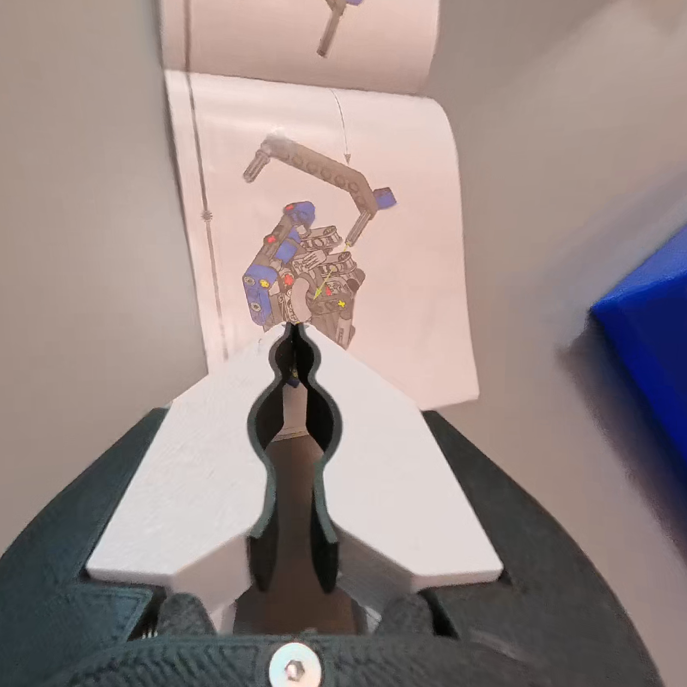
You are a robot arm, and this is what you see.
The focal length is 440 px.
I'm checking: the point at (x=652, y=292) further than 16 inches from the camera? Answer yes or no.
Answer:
No
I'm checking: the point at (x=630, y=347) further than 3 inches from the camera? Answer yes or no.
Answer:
Yes
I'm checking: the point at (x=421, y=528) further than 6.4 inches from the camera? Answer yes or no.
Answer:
No
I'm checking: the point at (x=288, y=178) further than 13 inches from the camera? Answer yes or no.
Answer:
No
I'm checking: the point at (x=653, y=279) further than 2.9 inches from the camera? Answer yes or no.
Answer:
Yes
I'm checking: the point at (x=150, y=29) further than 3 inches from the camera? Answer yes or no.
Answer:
Yes
